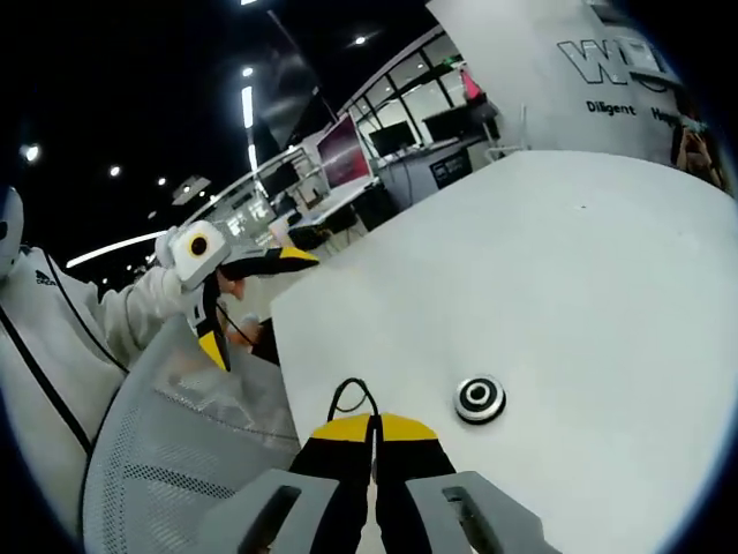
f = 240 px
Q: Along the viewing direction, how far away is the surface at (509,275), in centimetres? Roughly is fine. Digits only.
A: 28
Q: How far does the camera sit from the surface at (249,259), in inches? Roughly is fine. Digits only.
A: 11
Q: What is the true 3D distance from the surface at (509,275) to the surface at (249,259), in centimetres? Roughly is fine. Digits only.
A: 33
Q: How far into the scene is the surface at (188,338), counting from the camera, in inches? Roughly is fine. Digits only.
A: 11
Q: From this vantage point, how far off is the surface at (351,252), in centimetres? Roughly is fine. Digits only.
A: 61
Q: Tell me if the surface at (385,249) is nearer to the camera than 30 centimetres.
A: no
